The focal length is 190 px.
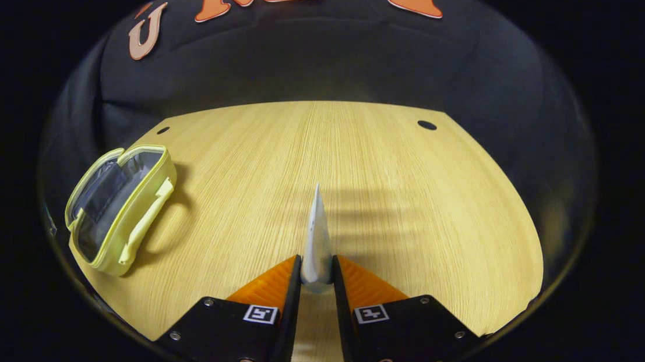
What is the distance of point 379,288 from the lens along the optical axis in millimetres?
90

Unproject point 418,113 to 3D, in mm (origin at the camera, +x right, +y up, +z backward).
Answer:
(286, 224, -472)

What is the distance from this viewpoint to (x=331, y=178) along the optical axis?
277mm

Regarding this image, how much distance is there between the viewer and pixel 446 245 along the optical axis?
0.180 meters

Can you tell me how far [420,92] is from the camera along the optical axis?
454mm

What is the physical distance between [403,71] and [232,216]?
0.563 m

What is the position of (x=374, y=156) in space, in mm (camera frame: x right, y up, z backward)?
(92, 49, -317)

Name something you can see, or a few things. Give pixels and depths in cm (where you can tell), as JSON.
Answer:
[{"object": "suitcase", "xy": [131, 198]}, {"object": "pale blue-white tube", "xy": [317, 238], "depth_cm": 13.0}]

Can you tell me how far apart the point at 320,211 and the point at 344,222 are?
81mm

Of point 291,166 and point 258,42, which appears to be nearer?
point 291,166

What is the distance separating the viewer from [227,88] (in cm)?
47.5

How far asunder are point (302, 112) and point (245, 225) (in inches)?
14.92

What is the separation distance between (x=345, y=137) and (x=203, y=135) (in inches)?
14.69

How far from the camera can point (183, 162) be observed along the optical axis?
1.085 ft

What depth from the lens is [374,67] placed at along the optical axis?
410 millimetres

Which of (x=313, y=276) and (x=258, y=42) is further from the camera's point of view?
(x=258, y=42)

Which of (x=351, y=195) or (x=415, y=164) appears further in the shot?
(x=415, y=164)

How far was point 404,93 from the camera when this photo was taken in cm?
46.7
